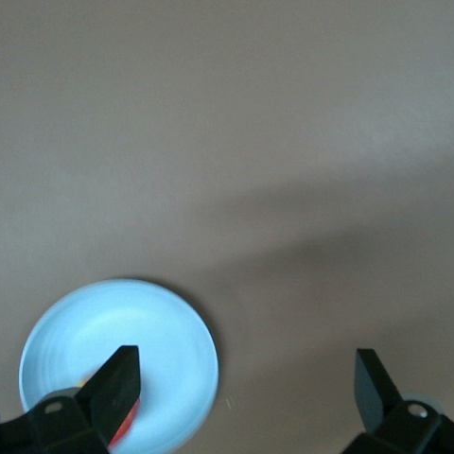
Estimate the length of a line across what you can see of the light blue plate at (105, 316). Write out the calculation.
Actual span ≈ 20.1 cm
Opposite edges: (39, 321), (211, 406)
Apparent span = sqrt((211 - 39)^2 + (406 - 321)^2) = 192 px
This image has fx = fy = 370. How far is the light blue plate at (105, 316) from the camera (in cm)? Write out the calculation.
Distance = focal length * actual span / apparent span = 370 * 20.1 / 192 = 38.7 cm
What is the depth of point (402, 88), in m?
0.45
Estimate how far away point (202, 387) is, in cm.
41.0
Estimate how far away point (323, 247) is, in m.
0.44
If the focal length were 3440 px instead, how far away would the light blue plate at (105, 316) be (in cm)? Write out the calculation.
Distance = focal length * actual span / apparent span = 3440 * 20.1 / 192 = 360.1 cm
